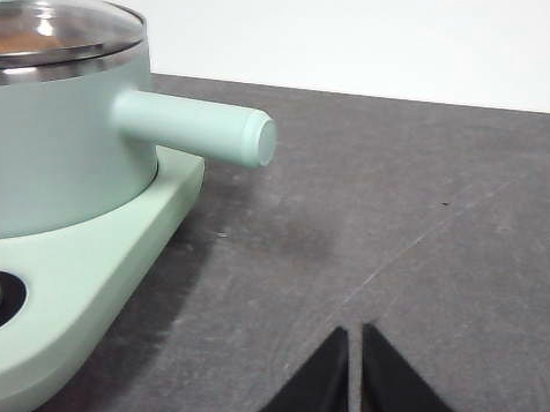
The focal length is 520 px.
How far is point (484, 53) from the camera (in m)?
0.682
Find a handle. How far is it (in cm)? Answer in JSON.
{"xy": [225, 133], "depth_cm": 26.4}
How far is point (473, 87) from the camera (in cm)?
70.3
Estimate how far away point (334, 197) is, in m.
0.452
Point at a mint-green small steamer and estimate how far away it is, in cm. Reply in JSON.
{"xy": [90, 167], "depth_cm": 27.8}
